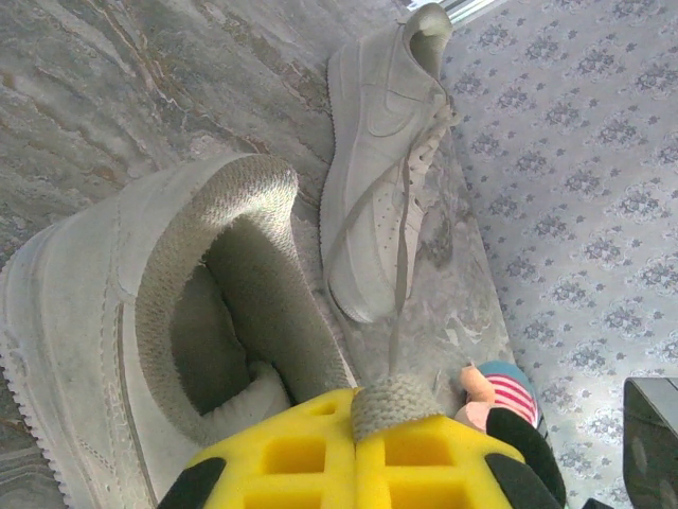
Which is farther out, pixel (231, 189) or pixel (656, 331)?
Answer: pixel (656, 331)
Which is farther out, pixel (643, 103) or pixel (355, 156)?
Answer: pixel (643, 103)
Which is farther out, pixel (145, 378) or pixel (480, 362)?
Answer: pixel (480, 362)
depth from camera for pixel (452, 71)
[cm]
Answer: 76.9 centimeters
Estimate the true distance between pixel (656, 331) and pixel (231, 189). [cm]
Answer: 75.2 centimeters
